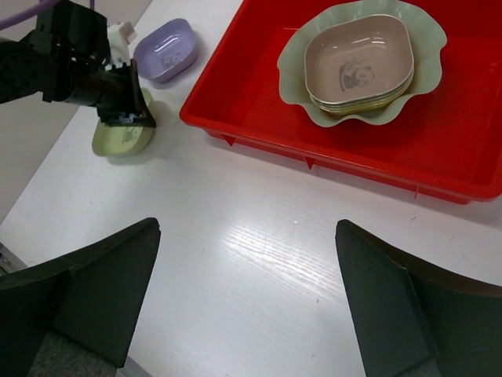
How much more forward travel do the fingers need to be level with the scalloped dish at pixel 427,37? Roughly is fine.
33 centimeters or so.
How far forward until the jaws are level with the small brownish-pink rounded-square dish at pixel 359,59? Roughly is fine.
36 centimeters in the pointing direction.
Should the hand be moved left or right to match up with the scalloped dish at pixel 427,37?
My answer: right.
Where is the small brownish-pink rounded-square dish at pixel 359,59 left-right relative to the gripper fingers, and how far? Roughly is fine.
Just about 16 centimeters right.
